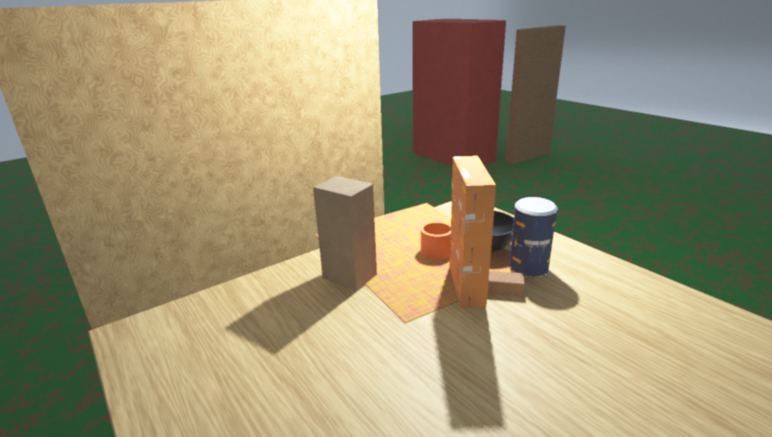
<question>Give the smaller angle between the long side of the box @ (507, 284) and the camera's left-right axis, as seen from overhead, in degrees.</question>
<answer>approx. 12 deg</answer>
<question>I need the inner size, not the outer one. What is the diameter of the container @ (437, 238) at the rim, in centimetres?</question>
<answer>approx. 5.1 cm</answer>
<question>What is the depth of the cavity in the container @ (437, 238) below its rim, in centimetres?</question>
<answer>approx. 4.3 cm</answer>
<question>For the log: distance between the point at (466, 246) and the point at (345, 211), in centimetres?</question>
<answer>approx. 18.8 cm</answer>
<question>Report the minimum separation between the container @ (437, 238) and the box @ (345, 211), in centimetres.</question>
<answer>approx. 10.3 cm</answer>
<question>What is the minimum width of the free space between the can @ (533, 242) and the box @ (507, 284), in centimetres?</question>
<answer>approx. 2.3 cm</answer>
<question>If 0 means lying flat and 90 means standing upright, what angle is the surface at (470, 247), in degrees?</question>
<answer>approx. 90 deg</answer>
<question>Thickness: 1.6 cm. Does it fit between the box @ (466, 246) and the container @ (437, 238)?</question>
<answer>yes</answer>
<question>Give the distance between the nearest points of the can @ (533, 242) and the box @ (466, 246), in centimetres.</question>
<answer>approx. 6.3 cm</answer>
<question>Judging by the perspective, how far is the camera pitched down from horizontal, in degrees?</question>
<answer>approx. 26 deg</answer>
